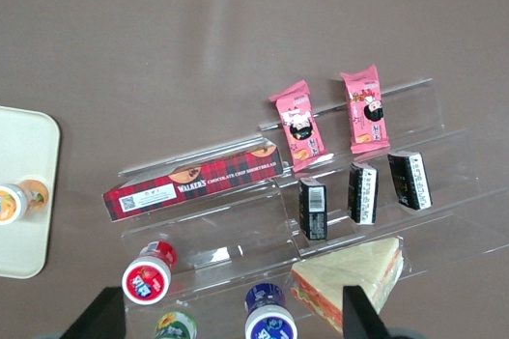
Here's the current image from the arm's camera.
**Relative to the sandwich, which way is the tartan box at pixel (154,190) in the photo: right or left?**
left

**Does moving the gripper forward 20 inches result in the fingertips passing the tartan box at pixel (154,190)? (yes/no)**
yes

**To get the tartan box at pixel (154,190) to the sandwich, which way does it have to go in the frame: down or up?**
down

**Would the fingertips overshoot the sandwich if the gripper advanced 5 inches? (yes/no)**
no

